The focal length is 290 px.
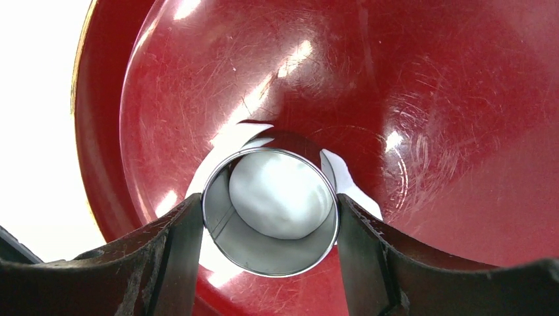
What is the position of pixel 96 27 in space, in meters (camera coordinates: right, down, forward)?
(-0.090, -0.065, 0.138)

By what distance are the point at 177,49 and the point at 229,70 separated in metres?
0.03

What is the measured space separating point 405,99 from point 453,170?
0.05 meters

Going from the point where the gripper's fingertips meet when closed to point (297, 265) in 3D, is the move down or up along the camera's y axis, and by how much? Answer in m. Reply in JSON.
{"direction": "down", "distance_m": 0.034}

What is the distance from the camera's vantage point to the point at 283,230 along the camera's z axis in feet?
0.56

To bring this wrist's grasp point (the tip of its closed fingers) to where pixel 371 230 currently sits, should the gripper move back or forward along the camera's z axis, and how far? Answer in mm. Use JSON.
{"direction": "back", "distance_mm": 54}

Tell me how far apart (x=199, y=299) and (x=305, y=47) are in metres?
0.19

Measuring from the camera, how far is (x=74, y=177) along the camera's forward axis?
0.20 metres

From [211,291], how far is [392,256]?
0.571ft

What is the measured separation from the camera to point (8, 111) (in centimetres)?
19.1

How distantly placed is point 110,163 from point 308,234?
132mm

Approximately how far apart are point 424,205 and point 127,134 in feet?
0.60

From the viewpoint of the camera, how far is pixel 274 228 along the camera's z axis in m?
0.17

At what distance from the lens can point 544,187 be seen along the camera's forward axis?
5.63 inches

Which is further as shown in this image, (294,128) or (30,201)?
(30,201)

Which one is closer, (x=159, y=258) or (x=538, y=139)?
(x=159, y=258)

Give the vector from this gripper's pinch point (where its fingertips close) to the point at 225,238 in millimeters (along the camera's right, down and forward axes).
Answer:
(-26, 23, 7)

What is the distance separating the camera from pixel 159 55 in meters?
0.16

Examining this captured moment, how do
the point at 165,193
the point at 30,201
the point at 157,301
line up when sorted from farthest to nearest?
the point at 30,201 → the point at 165,193 → the point at 157,301

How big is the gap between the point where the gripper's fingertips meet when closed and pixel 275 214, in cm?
2.3

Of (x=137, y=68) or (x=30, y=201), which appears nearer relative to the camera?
(x=137, y=68)

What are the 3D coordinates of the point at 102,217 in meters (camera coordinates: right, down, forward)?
(-0.114, 0.037, 0.181)

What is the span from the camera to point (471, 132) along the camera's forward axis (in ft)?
0.46

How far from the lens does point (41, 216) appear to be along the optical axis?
0.722 feet

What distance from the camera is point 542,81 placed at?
0.13 meters

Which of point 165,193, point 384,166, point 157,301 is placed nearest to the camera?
point 157,301

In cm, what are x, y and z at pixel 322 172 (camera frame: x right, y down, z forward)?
(2.1, 0.6, 14.3)
